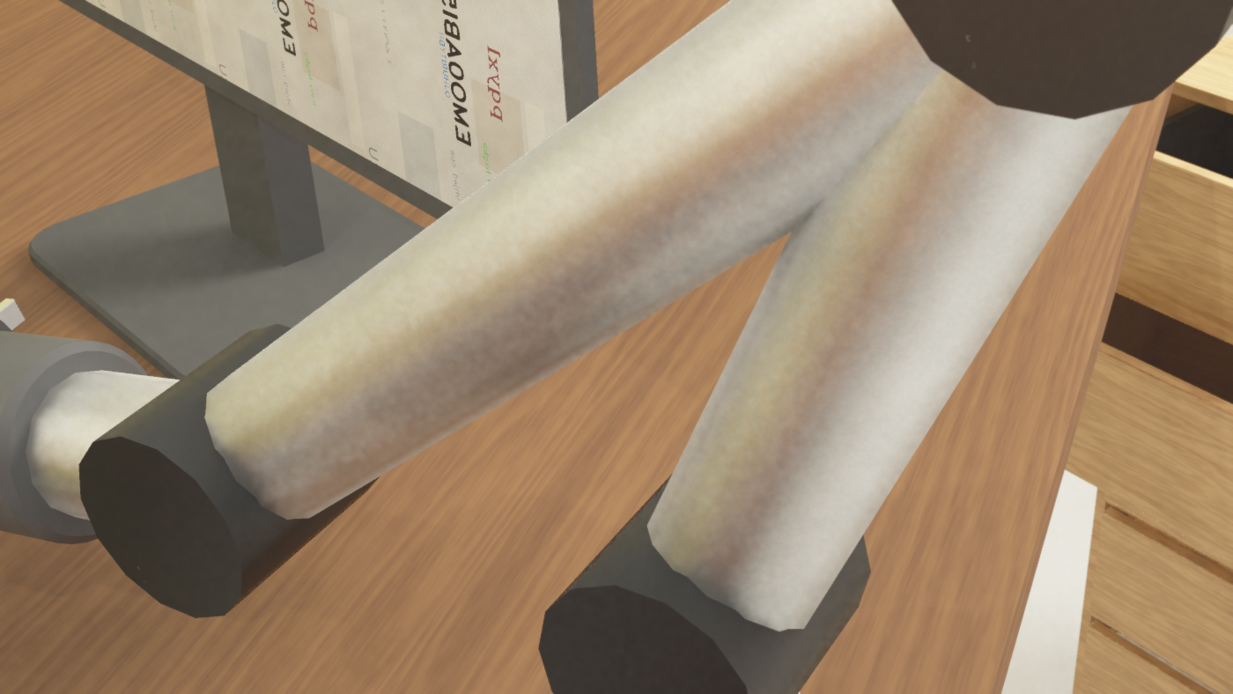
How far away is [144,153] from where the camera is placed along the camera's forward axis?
104.6cm

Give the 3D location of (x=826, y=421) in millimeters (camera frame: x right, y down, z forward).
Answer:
(46, 16, 372)

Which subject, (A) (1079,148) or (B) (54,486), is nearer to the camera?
(A) (1079,148)

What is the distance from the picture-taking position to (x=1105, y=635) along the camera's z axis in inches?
65.36

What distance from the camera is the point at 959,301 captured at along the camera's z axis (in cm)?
34.6

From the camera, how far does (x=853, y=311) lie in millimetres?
352

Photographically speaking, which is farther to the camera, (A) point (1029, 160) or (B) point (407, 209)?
(B) point (407, 209)

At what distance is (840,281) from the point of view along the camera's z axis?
0.352 m

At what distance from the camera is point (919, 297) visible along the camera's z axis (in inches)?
13.57

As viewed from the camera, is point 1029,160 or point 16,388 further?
point 16,388

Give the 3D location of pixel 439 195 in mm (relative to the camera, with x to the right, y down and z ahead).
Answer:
(-73, -63, 712)

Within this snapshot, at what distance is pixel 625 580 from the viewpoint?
418mm

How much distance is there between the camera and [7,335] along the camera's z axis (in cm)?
57.6

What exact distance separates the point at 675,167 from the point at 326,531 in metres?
0.401

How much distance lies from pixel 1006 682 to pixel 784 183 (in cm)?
155.5

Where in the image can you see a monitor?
(345, 98)

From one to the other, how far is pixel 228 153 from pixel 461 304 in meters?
0.522

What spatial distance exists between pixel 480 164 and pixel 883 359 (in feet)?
1.135
